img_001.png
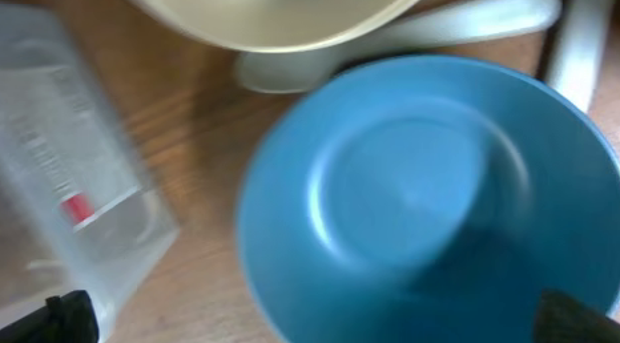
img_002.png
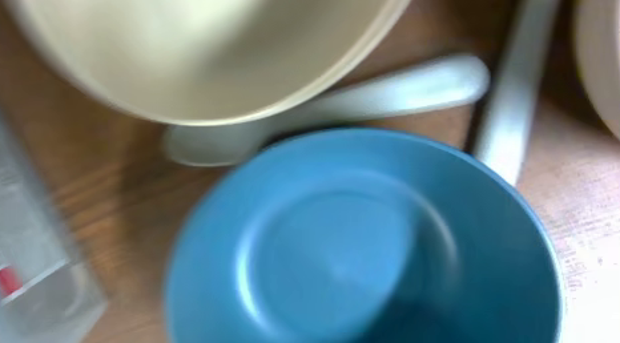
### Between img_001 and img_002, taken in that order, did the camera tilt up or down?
Up

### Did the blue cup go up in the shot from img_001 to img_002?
No

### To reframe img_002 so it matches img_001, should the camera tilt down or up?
Down

